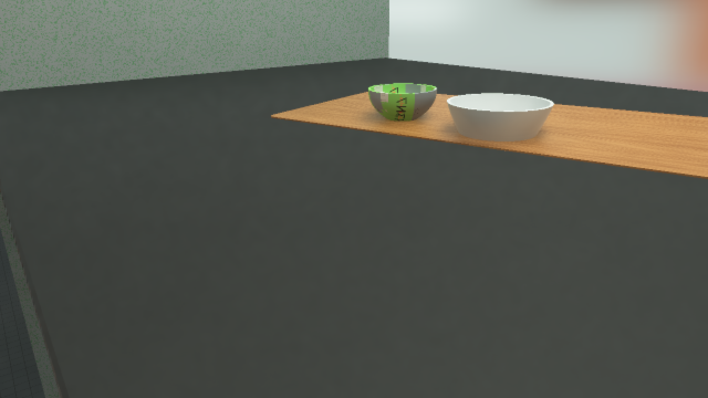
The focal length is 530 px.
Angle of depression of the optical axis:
20 deg
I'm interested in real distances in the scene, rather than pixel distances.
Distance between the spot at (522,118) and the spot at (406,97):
144 millimetres
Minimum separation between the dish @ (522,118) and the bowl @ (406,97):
31 millimetres
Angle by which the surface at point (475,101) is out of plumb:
21 deg
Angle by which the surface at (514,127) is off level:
66 deg
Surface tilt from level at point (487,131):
65 deg
